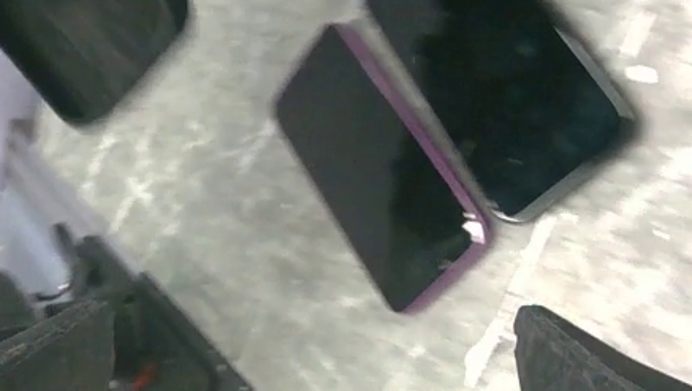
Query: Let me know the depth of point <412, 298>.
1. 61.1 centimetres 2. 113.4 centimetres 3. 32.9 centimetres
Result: 3
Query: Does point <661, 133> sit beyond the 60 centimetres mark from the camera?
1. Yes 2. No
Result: 2
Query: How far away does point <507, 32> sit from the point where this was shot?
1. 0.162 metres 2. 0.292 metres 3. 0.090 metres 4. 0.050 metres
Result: 2
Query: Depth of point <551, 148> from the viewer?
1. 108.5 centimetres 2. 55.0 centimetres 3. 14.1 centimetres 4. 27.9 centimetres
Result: 4
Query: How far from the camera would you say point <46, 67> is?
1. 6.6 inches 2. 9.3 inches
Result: 2
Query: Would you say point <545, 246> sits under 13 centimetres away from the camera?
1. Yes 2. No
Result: 2
